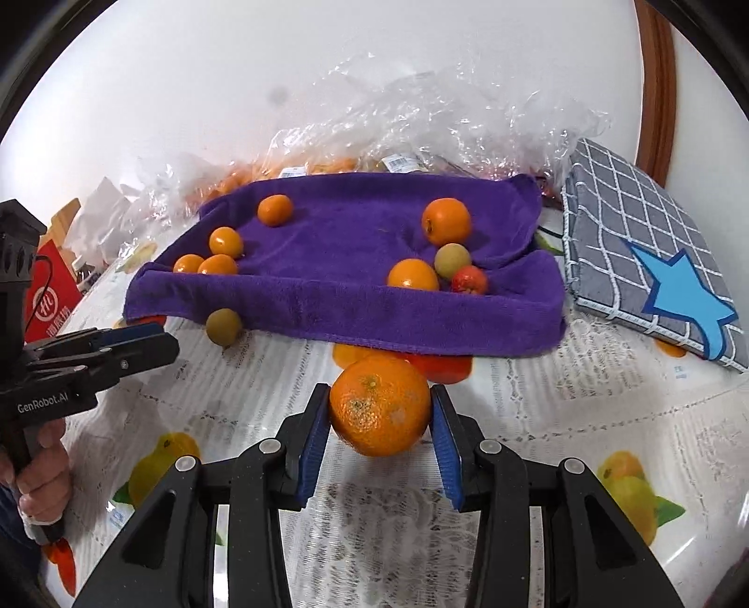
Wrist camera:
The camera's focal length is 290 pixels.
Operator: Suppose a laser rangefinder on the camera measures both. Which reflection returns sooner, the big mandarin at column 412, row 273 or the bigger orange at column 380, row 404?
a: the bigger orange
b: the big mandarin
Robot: a
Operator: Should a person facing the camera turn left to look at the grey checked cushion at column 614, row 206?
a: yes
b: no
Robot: a
